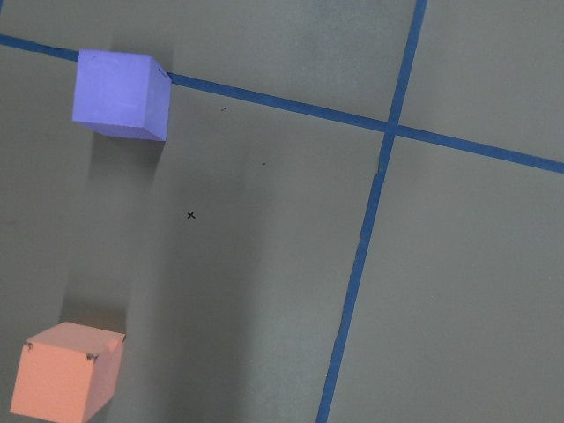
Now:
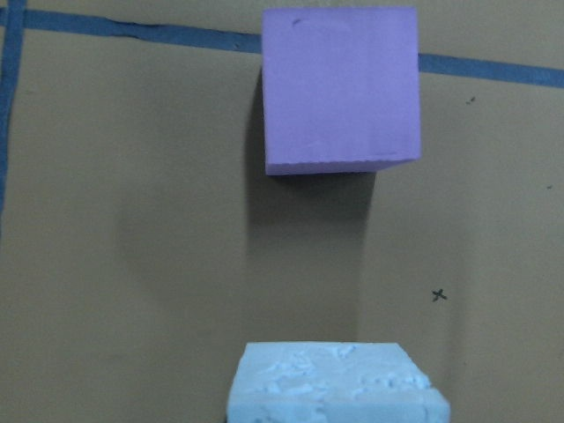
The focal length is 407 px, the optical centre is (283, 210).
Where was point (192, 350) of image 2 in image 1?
[51, 224]
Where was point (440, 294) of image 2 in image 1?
[191, 215]
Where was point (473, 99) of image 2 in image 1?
[225, 108]
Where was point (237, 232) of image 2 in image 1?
[84, 163]
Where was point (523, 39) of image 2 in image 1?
[260, 78]
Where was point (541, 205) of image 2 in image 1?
[257, 173]
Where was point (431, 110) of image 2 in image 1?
[201, 111]
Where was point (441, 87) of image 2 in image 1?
[208, 99]
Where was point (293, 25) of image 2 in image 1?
[93, 58]
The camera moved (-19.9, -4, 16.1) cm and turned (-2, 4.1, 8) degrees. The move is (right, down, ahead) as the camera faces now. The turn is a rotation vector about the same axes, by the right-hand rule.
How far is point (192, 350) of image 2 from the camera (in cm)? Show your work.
Same point in image 1: (51, 224)
Lens distortion: small
With the camera's turn undone = (51, 224) rotated by (2, -4.1, -8) degrees = (15, 246)
Shift in x = 15 - 192 = -177 px
Pixels from centre = 15 - 283 = -268 px
Depth = (focal length × move right - pixels from centre × move ahead) / shift = (407 × (-19.9) - (-268) × 16.1) / (-177) = (-8099.3 - (-4314.8)) / (-177) = -3784.5 / (-177) = 21.4 cm
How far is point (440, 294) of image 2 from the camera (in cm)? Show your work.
Same point in image 1: (191, 215)
Lens distortion: small
With the camera's turn undone = (191, 215) rotated by (2, -4.1, -8) degrees = (161, 216)
Shift in x = 161 - 440 = -279 px
Pixels from centre = 161 - 283 = -122 px
Depth = (focal length × move right - pixels from centre × move ahead) / shift = (407 × (-19.9) - (-122) × 16.1) / (-279) = (-8099.3 - (-1964.2)) / (-279) = -6135.1 / (-279) = 22.0 cm
